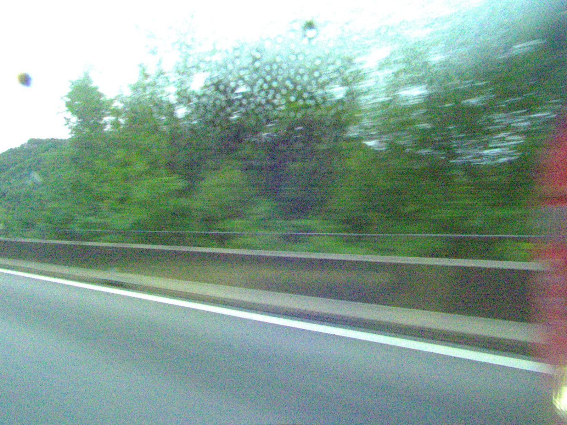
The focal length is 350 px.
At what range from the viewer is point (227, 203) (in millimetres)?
20650

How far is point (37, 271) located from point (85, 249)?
1.83 m

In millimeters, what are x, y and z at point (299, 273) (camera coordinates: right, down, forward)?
(308, 1080, 6426)

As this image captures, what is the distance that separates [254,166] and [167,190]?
5318 millimetres

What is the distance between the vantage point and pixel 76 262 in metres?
11.0

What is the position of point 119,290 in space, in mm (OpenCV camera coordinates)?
(-3740, 1714, 7943)

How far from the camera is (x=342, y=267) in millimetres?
5947

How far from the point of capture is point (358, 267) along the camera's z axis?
19.0ft

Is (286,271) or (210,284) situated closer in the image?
(286,271)

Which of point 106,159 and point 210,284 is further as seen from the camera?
point 106,159

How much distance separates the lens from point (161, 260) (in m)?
8.64

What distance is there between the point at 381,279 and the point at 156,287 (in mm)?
4897

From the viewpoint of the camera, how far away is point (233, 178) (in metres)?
18.2

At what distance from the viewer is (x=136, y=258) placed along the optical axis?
9.21 m

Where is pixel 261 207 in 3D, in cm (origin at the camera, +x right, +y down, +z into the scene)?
(-112, -26, 1786)

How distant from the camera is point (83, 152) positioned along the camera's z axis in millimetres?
41000

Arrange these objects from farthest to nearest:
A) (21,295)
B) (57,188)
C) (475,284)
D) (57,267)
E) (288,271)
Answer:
(57,188) → (57,267) → (21,295) → (288,271) → (475,284)

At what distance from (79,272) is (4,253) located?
7.42 m

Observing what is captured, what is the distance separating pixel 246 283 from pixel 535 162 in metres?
12.2

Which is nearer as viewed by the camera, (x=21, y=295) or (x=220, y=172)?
(x=21, y=295)

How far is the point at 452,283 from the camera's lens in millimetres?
5001

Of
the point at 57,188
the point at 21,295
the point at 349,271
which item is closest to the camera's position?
the point at 349,271

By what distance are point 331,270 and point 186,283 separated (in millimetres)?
3560
